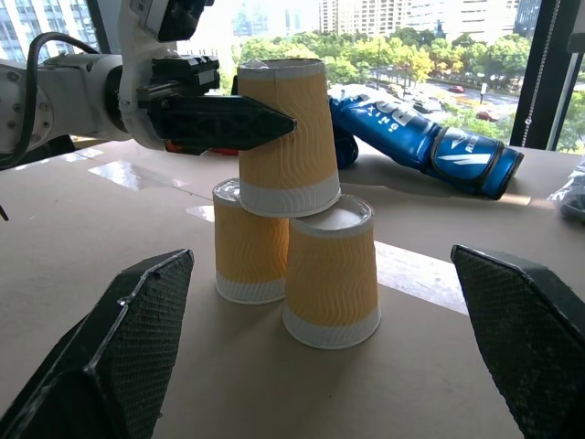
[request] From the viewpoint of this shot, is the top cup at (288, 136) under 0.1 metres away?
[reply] No.
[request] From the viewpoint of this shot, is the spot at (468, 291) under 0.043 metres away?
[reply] No.
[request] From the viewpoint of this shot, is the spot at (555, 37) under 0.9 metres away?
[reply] Yes.
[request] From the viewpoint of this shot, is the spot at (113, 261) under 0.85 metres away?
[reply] Yes.
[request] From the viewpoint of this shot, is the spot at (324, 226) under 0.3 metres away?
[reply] Yes.
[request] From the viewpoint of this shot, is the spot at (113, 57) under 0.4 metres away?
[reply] Yes.
